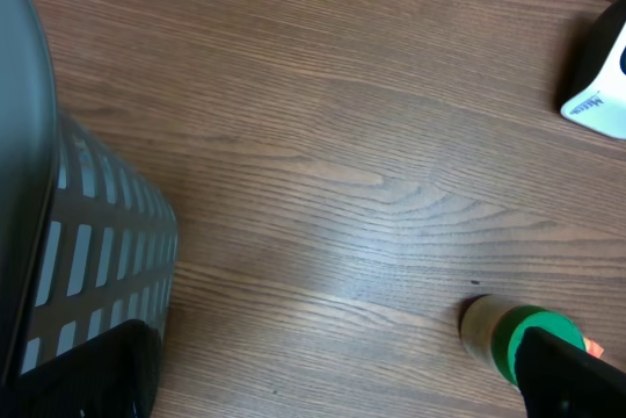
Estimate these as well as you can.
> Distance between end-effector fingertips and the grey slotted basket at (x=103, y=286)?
Distance from the claw tips to the grey slotted basket at (x=103, y=286) is estimated at 125 mm.
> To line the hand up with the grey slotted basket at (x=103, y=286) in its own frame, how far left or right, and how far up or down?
In the gripper frame, pointing the fingers straight at the grey slotted basket at (x=103, y=286) calls for a shift of 103 mm left and 32 mm down.
